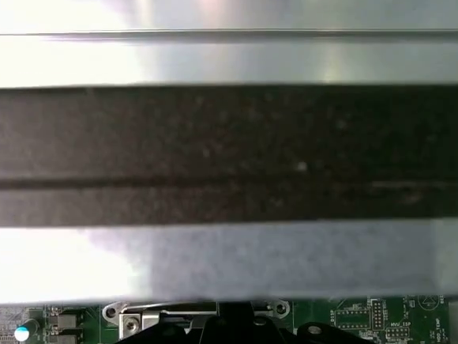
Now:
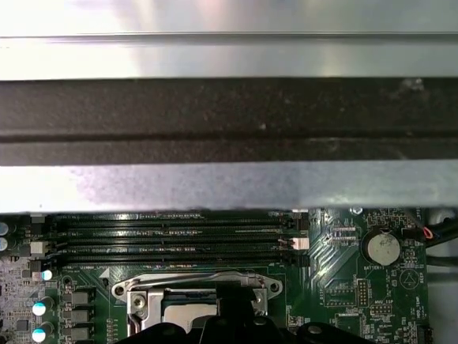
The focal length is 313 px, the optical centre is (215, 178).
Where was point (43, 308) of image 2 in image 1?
[27, 332]
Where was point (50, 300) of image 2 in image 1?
[35, 322]
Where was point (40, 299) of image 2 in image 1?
[24, 322]
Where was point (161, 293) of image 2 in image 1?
[156, 316]
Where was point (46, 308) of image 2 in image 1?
[30, 333]
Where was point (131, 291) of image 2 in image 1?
[124, 313]
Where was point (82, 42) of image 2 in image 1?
[72, 39]
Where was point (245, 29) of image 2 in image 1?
[248, 26]
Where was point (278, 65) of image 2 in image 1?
[284, 65]
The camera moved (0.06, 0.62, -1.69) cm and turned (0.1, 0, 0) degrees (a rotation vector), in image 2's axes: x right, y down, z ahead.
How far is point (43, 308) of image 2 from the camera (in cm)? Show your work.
Same point in image 1: (27, 332)
Lens distortion: small
Without the rotation = (27, 332) rotated by (-0.1, 0, 0) degrees = (27, 333)
Disparity in y = 333 - 308 = 25 px
Pixels from centre = 333 - 178 = 155 px
Depth = (focal length · move down - pixels from centre · move ahead) / disparity = (313 · 0.62 - 155 · (-1.69)) / 25 = (194.06 - (-261.95)) / 25 = 456.01 / 25 = 18.2 cm
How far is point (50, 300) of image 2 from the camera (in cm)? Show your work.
Same point in image 1: (35, 322)
Lens distortion: small
Without the rotation = (35, 322) rotated by (-0.1, 0, 0) degrees = (35, 323)
Disparity in y = 323 - 300 = 23 px
Pixels from centre = 323 - 178 = 145 px
Depth = (focal length · move down - pixels from centre · move ahead) / disparity = (313 · 0.62 - 145 · (-1.69)) / 23 = (194.06 - (-245.05)) / 23 = 439.11 / 23 = 19.1 cm
